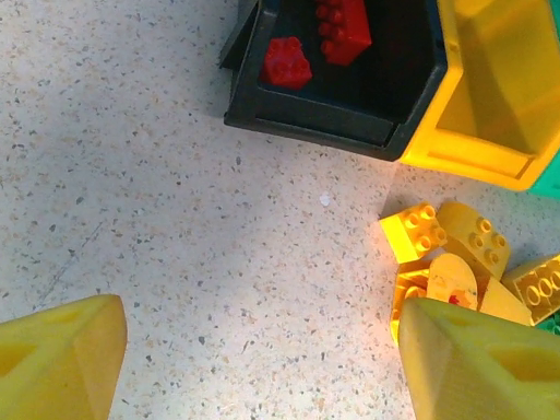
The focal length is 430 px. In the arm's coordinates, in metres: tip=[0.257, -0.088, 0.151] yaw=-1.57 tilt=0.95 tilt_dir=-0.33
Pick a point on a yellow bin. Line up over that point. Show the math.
Yellow bin: pixel (503, 109)
Spot straight below the gripper: (145, 332)
Gap right in the picture ≈ 0.260 m
Gap up in the picture ≈ 0.171 m
Picture right, in the arm's axes = (cos(yaw), sin(yaw)) = (cos(-1.57), sin(-1.57)) = (0.001, -1.000)
Picture up, in the arm's axes = (-sin(yaw), cos(yaw)) = (1.000, 0.001)
Move = gap right * picture right + gap up * picture up = 0.260 * (0.001, -1.000) + 0.171 * (1.000, 0.001) = (0.171, -0.260) m
Target = tip + move = (0.257, -0.088) + (0.171, -0.260) = (0.428, -0.348) m
Length of the move = sqrt(0.171^2 + (-0.260)^2) = 0.311 m
Lined up already (within 0.02 m)? 0.311 >= 0.02, so no
